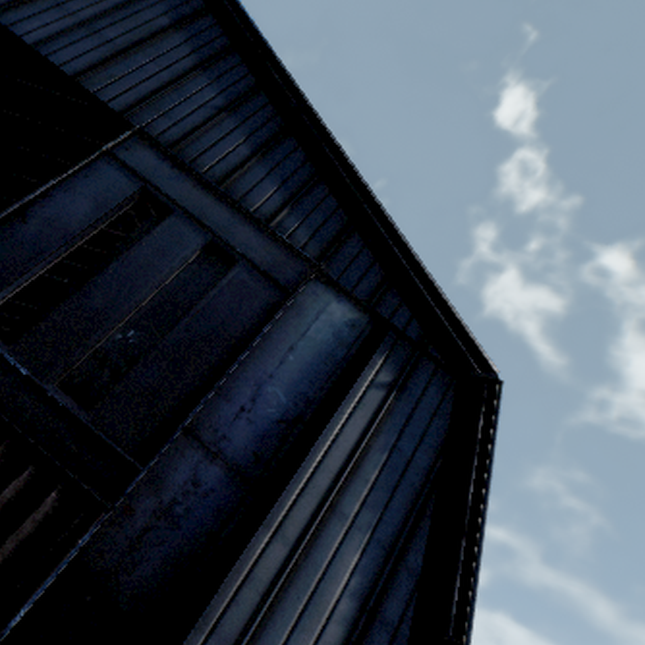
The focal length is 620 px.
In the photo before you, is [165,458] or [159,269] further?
[159,269]

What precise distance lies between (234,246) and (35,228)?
3.58m

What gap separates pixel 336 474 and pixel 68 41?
34.9ft

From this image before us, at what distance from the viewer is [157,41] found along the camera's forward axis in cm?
1404

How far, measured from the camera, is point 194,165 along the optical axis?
12412 millimetres

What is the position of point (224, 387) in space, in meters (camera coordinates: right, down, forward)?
(-1.65, 1.06, 9.98)

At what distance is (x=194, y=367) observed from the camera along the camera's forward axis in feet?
31.9

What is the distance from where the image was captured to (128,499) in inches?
328

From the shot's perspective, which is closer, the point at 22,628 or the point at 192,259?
the point at 22,628

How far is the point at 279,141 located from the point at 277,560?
9037 mm

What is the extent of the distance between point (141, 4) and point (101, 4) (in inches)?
41.1

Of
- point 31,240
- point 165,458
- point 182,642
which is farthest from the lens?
point 31,240

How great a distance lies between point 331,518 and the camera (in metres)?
9.63

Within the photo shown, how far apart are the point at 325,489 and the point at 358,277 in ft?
15.1

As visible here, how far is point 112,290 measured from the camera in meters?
9.81

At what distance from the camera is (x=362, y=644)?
28.9 feet

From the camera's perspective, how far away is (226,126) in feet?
44.2

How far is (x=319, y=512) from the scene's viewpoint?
9592 mm

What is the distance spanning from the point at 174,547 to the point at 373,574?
3.09 meters

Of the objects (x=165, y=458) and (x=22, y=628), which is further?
(x=165, y=458)

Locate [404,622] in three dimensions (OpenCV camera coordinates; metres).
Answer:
(1.12, 4.39, 9.28)

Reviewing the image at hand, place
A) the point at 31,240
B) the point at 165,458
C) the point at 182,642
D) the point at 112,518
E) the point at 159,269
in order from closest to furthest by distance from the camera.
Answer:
the point at 182,642, the point at 112,518, the point at 165,458, the point at 31,240, the point at 159,269

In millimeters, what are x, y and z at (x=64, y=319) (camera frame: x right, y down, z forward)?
(-4062, -48, 9147)
